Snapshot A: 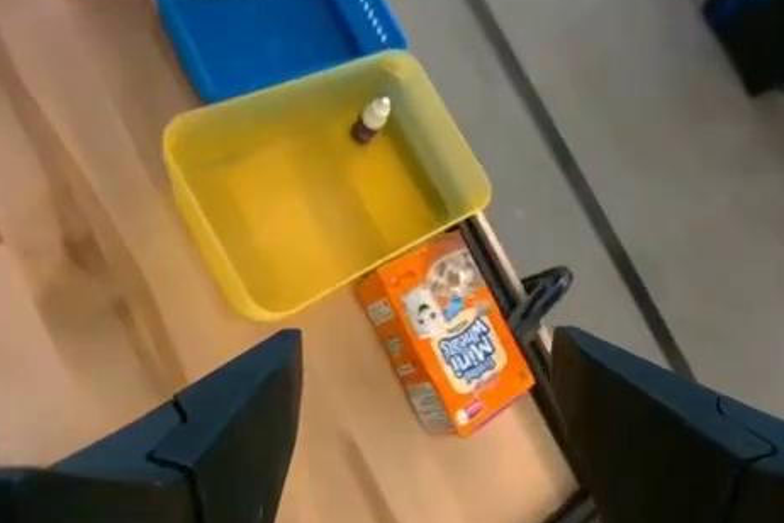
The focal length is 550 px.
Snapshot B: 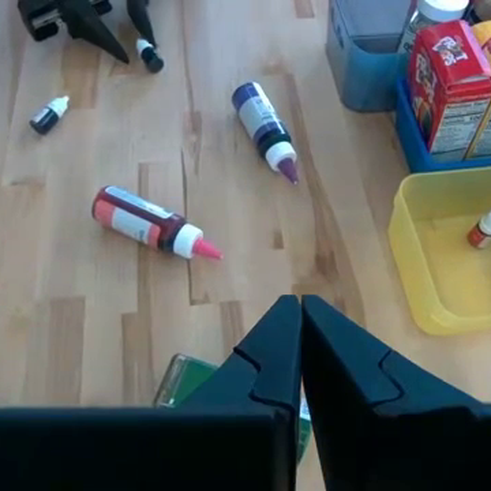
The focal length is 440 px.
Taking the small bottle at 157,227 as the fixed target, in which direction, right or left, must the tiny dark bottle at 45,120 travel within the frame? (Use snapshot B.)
Right

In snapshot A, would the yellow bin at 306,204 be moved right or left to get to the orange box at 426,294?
Right

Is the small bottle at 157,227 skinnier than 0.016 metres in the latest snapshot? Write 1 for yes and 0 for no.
0

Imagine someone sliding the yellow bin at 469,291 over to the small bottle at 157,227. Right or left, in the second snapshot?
Left

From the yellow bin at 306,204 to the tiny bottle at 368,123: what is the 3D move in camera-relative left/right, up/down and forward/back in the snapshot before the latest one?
Right by 0.044 metres, up by 0.059 metres, forward by 0.007 metres

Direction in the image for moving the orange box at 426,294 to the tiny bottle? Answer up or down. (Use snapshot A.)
Up

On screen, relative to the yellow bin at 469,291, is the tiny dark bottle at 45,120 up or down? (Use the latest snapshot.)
Up

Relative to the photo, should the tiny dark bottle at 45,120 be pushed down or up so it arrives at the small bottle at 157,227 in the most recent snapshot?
Down

